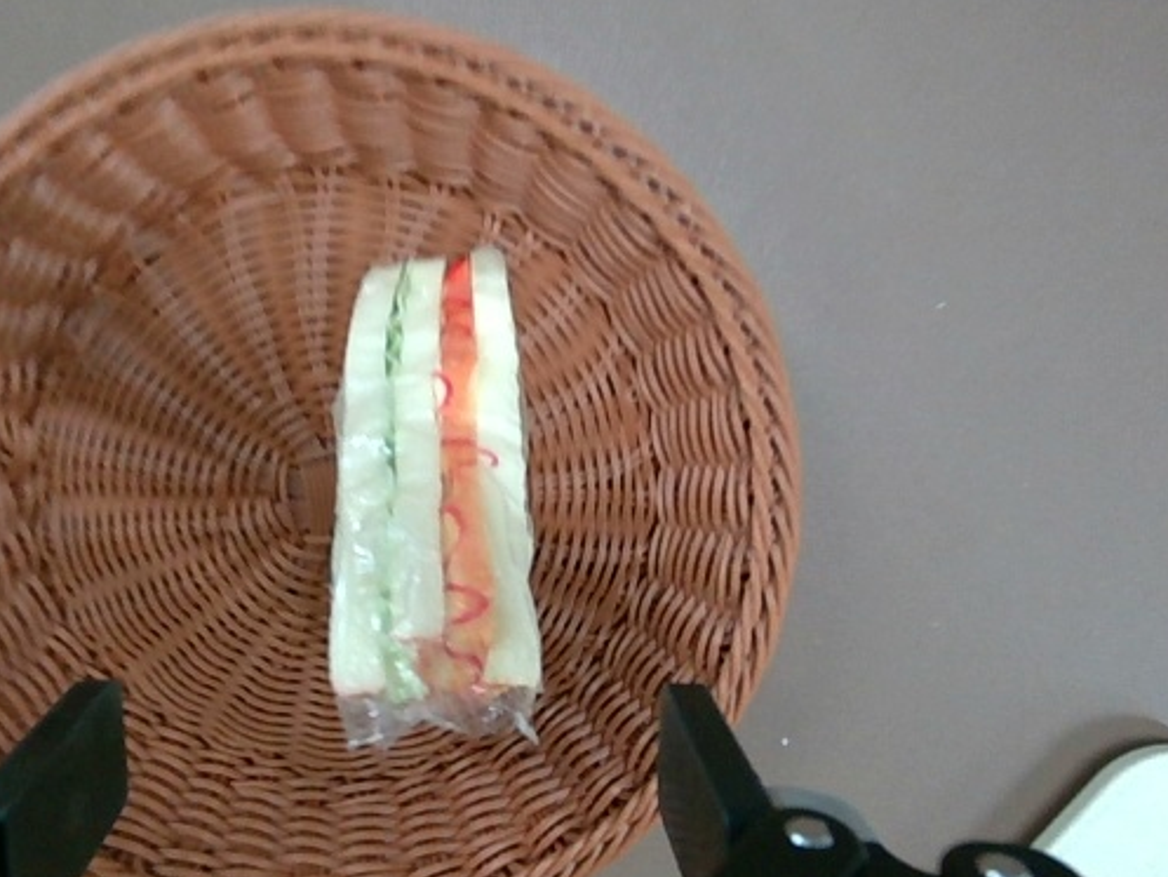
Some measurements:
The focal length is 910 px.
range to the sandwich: 25 cm
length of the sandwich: 14 cm
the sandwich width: 5 cm
